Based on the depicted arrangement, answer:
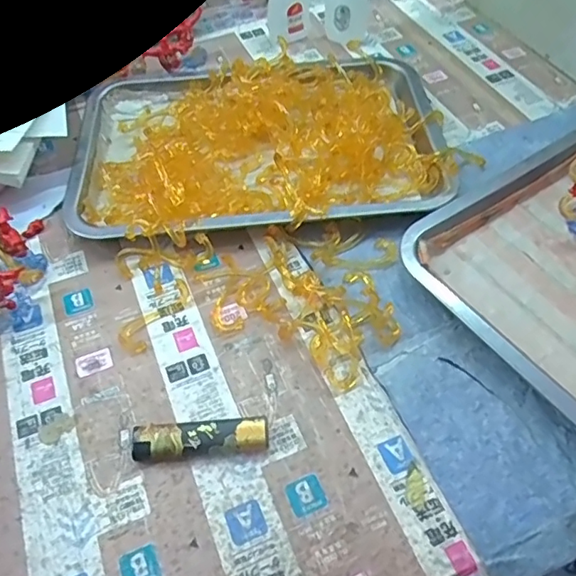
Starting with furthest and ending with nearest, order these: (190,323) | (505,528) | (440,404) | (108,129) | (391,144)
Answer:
(108,129)
(391,144)
(190,323)
(440,404)
(505,528)

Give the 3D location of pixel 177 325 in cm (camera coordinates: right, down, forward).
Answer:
(-7.7, 2.6, 38.6)

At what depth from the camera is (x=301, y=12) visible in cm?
57.9

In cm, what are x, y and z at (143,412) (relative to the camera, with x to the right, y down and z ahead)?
(-9.1, 7.8, 34.6)

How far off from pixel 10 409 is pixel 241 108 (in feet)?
1.000

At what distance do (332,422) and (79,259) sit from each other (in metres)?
0.230

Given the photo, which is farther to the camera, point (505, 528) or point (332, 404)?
point (332, 404)

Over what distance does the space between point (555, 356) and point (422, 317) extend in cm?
8.7

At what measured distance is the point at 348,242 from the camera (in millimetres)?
422

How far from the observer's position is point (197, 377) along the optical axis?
361 mm

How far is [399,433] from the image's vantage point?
33.2 cm

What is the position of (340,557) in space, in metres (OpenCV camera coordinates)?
(0.028, 0.143, 0.293)

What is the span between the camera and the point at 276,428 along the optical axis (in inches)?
13.33

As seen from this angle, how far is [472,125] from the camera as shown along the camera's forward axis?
50.7 cm

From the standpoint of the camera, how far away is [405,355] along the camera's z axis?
1.190ft

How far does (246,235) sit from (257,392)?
136 mm

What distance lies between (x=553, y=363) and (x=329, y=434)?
0.151 metres

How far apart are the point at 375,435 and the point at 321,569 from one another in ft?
0.267

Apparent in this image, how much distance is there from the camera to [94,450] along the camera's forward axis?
13.07 inches

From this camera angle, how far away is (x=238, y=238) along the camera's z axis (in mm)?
432

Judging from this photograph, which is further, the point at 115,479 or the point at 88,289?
the point at 88,289

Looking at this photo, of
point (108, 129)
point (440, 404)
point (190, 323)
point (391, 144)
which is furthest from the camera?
point (108, 129)

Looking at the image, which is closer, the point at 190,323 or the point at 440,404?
the point at 440,404
